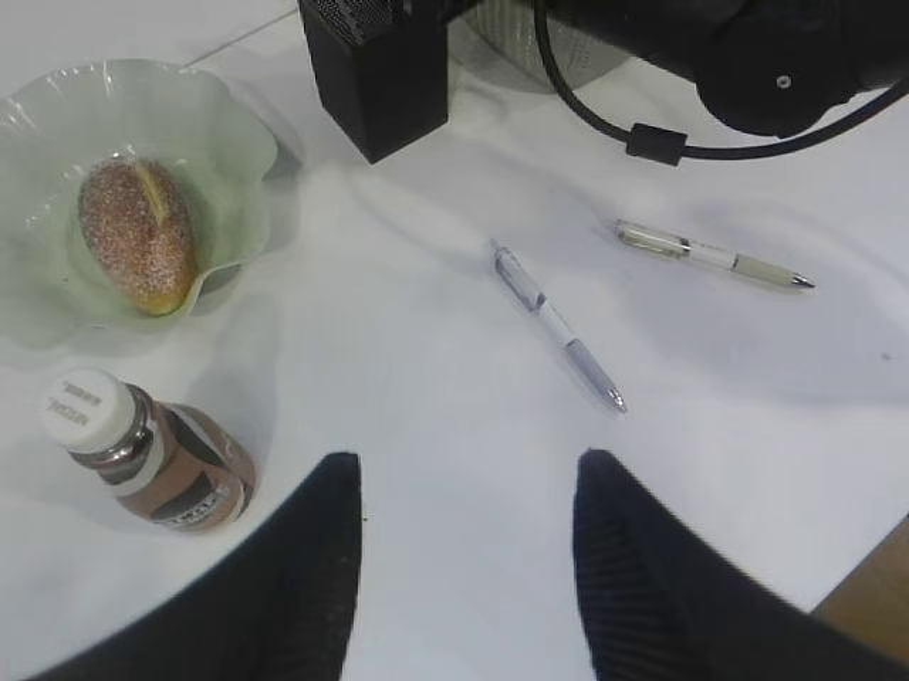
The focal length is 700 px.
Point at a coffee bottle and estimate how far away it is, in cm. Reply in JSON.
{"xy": [165, 460], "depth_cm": 31.4}
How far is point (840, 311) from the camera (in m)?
0.474
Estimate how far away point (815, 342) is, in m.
0.464
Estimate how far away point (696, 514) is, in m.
0.416
